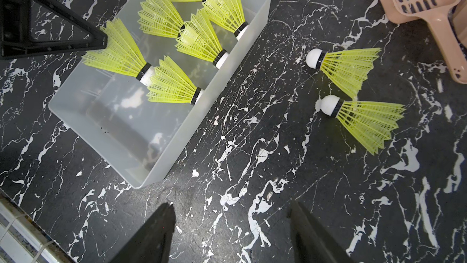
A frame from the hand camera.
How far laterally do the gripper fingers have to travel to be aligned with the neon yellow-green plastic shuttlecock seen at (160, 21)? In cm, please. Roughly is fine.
left by 10cm

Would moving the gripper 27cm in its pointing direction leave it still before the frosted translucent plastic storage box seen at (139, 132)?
no

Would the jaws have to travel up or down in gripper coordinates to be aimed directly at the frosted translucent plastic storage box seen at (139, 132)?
down

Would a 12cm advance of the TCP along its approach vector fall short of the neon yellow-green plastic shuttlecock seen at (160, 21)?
yes

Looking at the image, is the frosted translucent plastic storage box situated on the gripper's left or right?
left

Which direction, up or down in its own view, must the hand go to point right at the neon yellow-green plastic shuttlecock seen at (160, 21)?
up

